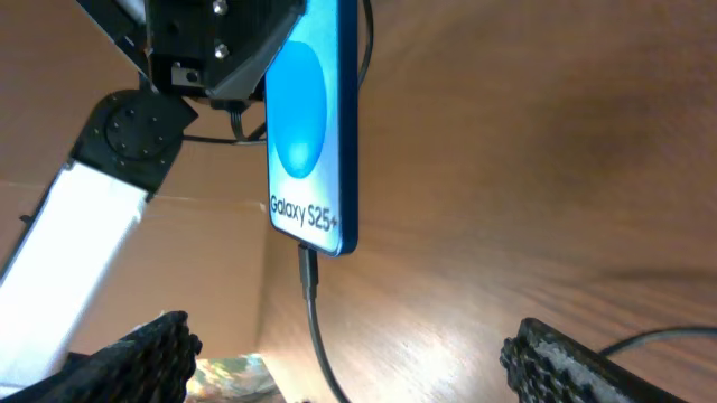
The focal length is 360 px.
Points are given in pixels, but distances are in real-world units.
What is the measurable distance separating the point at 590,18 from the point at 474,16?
0.129m

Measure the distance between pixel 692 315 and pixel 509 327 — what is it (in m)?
0.128

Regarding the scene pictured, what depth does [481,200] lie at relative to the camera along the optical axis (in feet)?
1.144

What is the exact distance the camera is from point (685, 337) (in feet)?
0.685

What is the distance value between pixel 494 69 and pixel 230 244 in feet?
2.524

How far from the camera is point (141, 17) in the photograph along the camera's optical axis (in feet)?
0.803

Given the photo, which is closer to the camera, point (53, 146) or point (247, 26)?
point (247, 26)

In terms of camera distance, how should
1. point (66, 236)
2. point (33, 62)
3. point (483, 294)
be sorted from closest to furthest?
point (66, 236) < point (483, 294) < point (33, 62)

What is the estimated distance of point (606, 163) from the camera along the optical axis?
0.254m

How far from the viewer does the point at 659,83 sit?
0.231 m

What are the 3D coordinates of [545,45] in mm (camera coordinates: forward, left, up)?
(303, -159, 130)

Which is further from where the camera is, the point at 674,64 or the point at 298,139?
the point at 674,64

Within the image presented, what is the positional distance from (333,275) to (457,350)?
0.283 m

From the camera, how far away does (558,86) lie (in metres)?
0.290

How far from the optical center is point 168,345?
0.276 feet

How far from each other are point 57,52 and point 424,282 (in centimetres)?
81.4

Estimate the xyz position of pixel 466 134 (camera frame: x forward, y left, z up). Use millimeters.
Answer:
(372, -114, 67)

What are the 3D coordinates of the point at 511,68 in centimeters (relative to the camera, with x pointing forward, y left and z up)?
(33.1, -14.3, 12.0)

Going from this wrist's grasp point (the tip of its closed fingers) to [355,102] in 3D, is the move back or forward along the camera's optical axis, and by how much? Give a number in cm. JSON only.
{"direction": "forward", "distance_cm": 3.3}

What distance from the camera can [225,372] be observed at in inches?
97.60

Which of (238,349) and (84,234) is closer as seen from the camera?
(84,234)

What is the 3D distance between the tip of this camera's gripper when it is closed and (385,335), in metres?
0.396

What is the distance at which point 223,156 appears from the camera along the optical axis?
891mm

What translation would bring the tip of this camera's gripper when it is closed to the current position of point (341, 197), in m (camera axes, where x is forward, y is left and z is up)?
(0.036, 0.005, 0.036)

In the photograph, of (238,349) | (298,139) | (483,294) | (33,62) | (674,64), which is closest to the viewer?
(298,139)

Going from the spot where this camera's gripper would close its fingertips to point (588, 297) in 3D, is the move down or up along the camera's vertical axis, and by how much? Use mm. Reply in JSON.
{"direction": "down", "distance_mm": 34}

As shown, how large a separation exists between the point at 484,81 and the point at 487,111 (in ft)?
0.108
